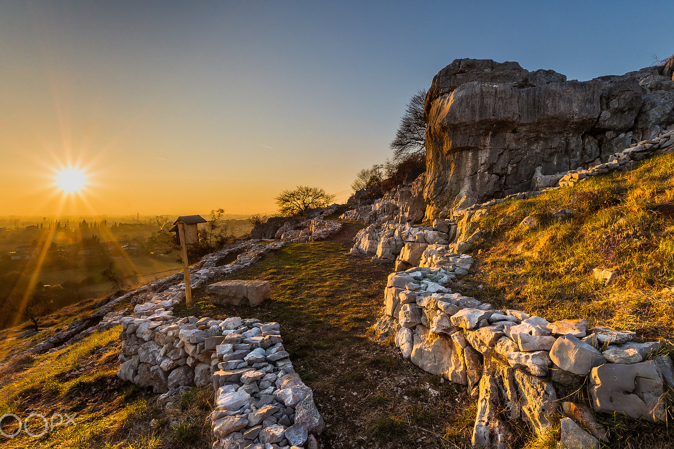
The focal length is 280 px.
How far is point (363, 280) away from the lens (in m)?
10.7

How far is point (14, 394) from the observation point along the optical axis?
6780 mm

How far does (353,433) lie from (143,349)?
523cm

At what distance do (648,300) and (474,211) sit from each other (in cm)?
749

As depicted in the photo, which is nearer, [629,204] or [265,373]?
[265,373]

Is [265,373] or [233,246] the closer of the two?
[265,373]

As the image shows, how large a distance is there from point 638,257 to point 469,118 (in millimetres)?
12586

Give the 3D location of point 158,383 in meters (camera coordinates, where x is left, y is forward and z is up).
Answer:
(3.42, 5.95, -3.09)

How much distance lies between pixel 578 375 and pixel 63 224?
247 ft

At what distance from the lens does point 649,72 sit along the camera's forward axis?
46.7ft

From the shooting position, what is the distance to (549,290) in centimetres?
472

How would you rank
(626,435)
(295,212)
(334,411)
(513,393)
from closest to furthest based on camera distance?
1. (626,435)
2. (513,393)
3. (334,411)
4. (295,212)

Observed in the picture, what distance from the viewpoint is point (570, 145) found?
13584 millimetres

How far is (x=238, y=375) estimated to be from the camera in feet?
15.8

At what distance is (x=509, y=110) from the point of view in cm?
1398

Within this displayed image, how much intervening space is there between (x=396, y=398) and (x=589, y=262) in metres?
4.44

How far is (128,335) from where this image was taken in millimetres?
7334

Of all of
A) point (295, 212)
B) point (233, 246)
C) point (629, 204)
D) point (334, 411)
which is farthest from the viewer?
point (295, 212)

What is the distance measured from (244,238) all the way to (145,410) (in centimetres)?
2825

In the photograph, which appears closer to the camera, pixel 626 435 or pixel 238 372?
pixel 626 435

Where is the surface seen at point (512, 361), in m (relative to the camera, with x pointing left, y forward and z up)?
(-2.21, 3.30, -1.70)

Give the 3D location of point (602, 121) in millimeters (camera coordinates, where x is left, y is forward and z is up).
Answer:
(-13954, 12908, 5393)

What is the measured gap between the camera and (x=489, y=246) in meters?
7.92
